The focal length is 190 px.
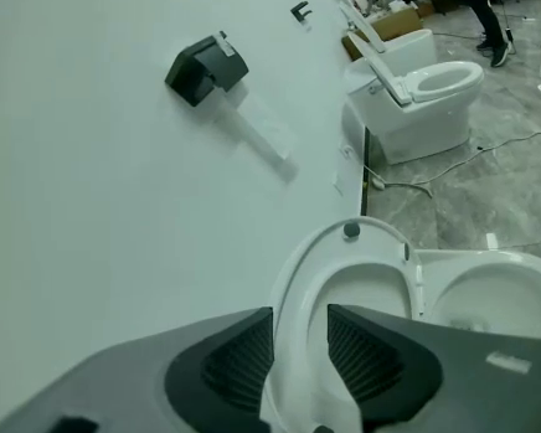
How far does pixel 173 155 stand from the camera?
0.385m

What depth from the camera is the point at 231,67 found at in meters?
0.388

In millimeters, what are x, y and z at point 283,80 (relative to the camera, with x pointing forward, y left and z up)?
(679, -42, 567)

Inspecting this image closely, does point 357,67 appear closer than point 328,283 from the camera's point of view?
No

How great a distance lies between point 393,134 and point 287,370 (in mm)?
1185

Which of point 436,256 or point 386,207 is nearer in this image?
point 436,256

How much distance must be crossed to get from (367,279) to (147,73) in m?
0.631

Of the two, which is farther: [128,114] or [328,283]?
[128,114]

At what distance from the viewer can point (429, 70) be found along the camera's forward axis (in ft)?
2.203

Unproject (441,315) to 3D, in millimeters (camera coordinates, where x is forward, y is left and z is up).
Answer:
(340, -442, -266)

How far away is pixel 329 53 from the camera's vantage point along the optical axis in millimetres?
1097

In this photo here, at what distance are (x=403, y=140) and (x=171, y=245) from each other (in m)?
1.225

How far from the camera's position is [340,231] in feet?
0.823

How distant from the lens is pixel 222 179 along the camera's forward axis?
46.3 centimetres

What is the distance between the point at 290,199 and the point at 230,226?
24.5cm

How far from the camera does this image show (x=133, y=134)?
12.97 inches

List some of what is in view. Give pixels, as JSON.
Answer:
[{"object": "bowl", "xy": [536, 283]}]

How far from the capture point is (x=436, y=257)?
364 mm
